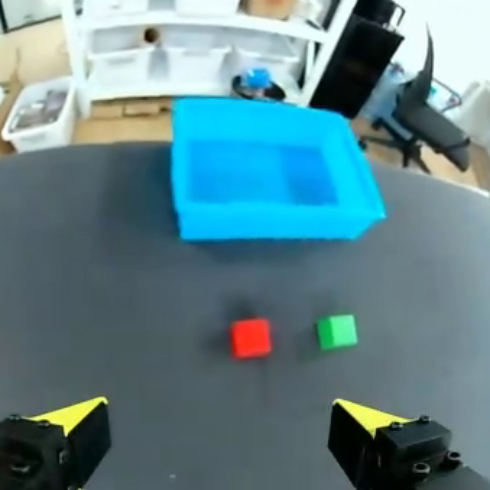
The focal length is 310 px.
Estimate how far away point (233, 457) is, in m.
0.266
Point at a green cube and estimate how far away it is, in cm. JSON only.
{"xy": [337, 328], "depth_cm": 29.3}
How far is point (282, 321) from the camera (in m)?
0.316
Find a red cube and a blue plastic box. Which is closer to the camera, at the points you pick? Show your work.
Red cube: at (253, 331), depth ≈ 27.9 cm
Blue plastic box: at (262, 169), depth ≈ 37.4 cm
Depths: 27.9 < 37.4
Closer to the camera: red cube
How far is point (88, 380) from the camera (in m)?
0.265
